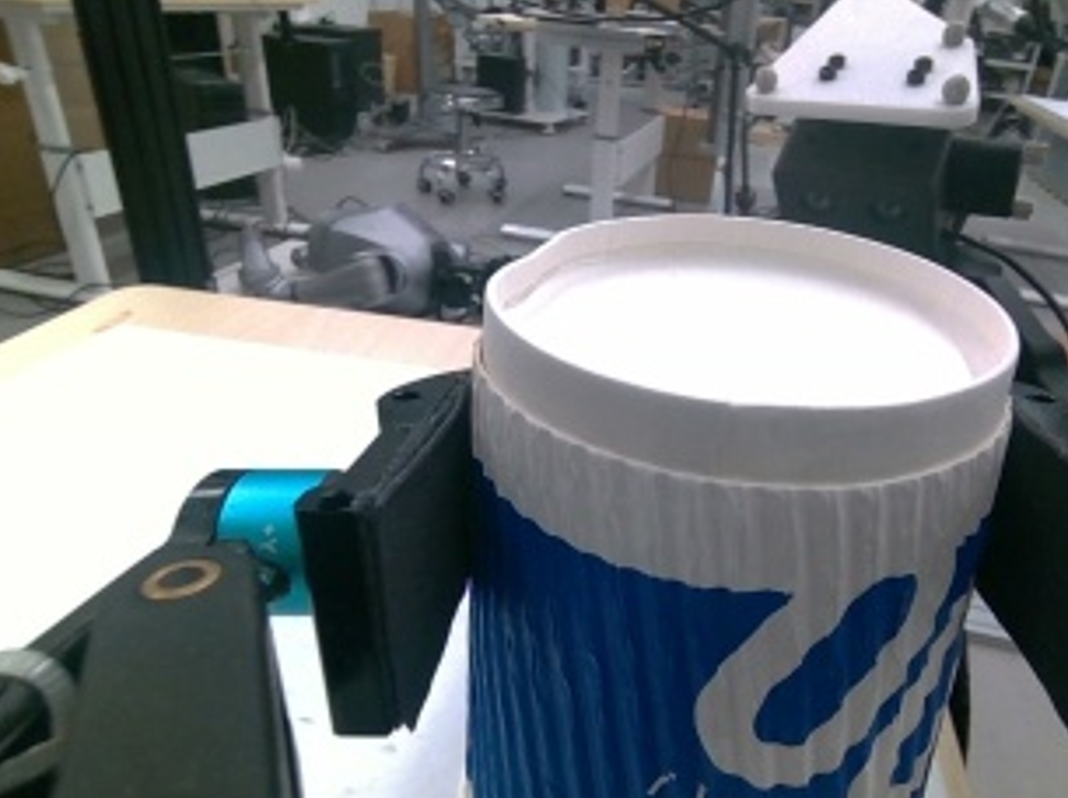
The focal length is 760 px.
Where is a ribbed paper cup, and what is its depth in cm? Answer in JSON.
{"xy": [726, 593], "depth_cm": 7.2}
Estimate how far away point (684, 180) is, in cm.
325.9
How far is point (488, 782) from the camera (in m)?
0.098
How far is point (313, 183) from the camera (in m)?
3.206
